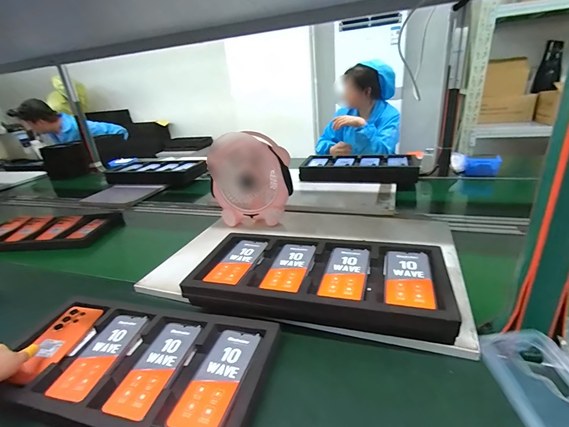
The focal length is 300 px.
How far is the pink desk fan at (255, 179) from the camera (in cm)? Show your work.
Opposite edges: (247, 130), (247, 222)
True size across the view: about 28.5 cm
Apparent size = 222 - 130 = 92 px
Distance from the camera = focal length * true size / apparent size = 300 * 28.5 / 92 = 92.9 cm
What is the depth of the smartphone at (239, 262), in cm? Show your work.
Opposite edges: (203, 281), (267, 242)
True size across the view: about 16.3 cm
Apparent size = sqrt((267 - 203)^2 + (281 - 242)^2) = 75 px
Distance from the camera = focal length * true size / apparent size = 300 * 16.3 / 75 = 65.2 cm
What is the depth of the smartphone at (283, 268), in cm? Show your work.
Opposite edges: (259, 287), (315, 246)
True size across the view: about 14.2 cm
Apparent size = sqrt((315 - 259)^2 + (287 - 246)^2) = 69 px
Distance from the camera = focal length * true size / apparent size = 300 * 14.2 / 69 = 61.7 cm
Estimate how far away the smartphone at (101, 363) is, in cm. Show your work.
Opposite edges: (137, 316), (60, 400)
True size across the view: about 19.9 cm
Apparent size = sqrt((137 - 60)^2 + (400 - 316)^2) = 114 px
Distance from the camera = focal length * true size / apparent size = 300 * 19.9 / 114 = 52.4 cm
